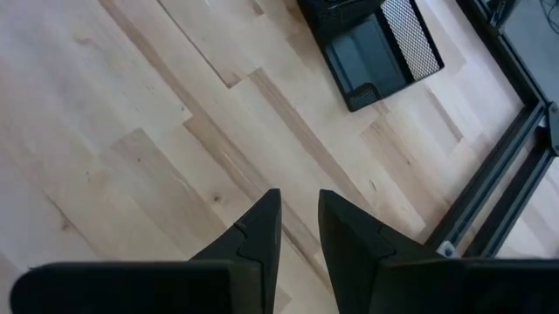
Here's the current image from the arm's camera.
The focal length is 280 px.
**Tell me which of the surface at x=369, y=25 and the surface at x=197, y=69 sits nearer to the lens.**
the surface at x=197, y=69

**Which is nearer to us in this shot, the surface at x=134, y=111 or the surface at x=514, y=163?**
the surface at x=134, y=111

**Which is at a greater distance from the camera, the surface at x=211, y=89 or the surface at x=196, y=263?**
the surface at x=211, y=89

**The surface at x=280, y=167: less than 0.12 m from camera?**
no

